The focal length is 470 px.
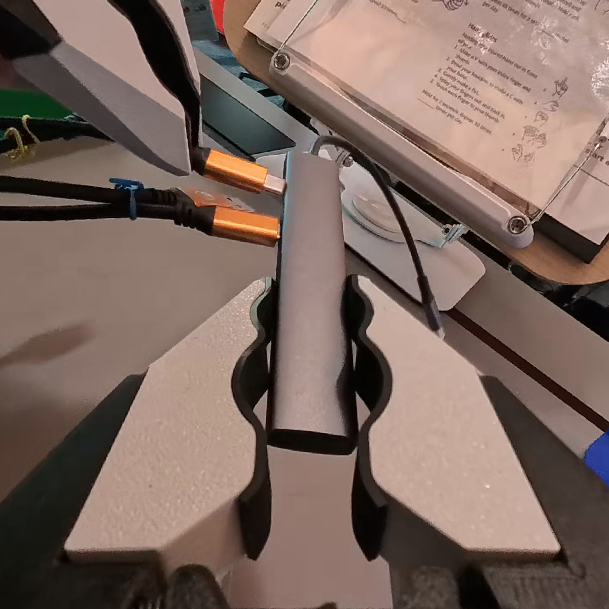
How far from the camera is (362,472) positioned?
72mm

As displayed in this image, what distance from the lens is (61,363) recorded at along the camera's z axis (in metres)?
0.21

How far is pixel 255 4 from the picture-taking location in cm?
34.4

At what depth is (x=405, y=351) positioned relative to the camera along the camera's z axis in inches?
3.91

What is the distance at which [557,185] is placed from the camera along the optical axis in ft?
0.98

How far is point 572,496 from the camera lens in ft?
0.22

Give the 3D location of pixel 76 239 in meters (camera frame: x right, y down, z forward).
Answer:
(-0.130, -0.037, 0.271)

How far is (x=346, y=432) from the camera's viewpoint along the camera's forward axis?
0.10m

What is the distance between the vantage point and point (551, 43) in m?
0.30

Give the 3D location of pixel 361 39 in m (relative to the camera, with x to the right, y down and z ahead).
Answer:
(0.038, -0.176, 0.320)

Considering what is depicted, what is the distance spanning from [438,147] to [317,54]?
102mm

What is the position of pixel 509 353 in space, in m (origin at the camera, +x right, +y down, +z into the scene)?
(0.173, 0.042, 0.389)

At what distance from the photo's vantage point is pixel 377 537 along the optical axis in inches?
2.86

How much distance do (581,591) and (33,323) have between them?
0.751 ft
